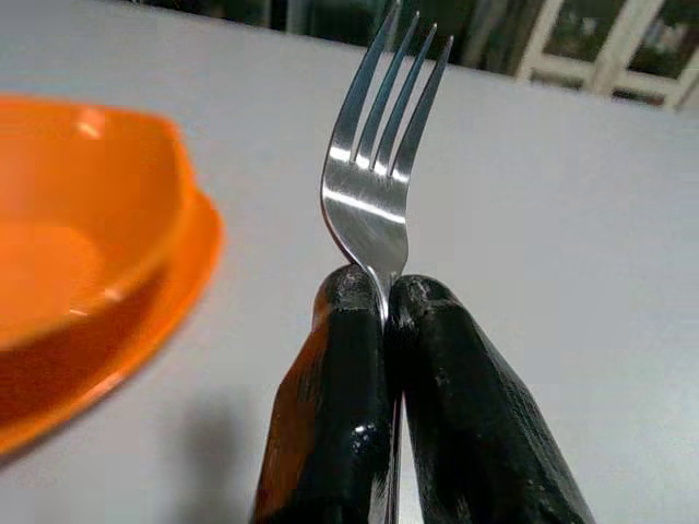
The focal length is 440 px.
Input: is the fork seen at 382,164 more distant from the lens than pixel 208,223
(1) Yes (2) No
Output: (2) No
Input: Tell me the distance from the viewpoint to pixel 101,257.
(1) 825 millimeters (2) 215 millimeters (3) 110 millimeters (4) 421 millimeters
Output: (2) 215 millimeters
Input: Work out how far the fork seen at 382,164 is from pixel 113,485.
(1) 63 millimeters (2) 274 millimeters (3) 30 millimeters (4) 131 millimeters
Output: (4) 131 millimeters
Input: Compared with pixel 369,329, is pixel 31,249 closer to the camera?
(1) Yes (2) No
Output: (2) No
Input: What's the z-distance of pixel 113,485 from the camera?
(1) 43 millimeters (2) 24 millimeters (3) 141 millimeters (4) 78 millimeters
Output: (3) 141 millimeters
